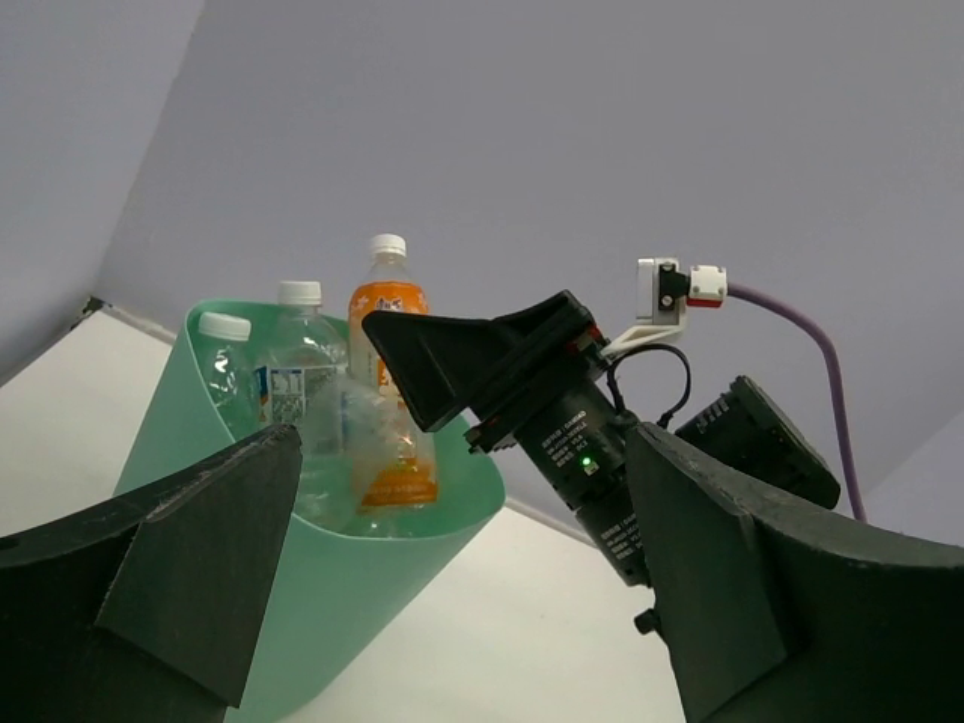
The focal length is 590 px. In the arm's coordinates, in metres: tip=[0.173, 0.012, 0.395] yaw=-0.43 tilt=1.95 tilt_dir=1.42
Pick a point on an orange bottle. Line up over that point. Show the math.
Orange bottle: at (396, 481)
Going straight down, the gripper lands: below the image
Gap right in the image ≈ 0.043 m
Gap up in the image ≈ 0.212 m
Image right, in the arm's axes = (cos(yaw), sin(yaw)) = (cos(-0.43), sin(-0.43)) = (0.909, -0.417)
Image up, in the arm's axes = (-sin(yaw), cos(yaw)) = (0.417, 0.909)
Move = gap right × image right + gap up × image up = 0.043 × (0.909, -0.417) + 0.212 × (0.417, 0.909) = (0.127, 0.175) m
Target = tip + move = (0.173, 0.012) + (0.127, 0.175) = (0.300, 0.187) m
Length of the move = √(0.127² + 0.175²) = 0.216 m
Already lined up (within 0.02 m)? 0.216 ≥ 0.02, so no
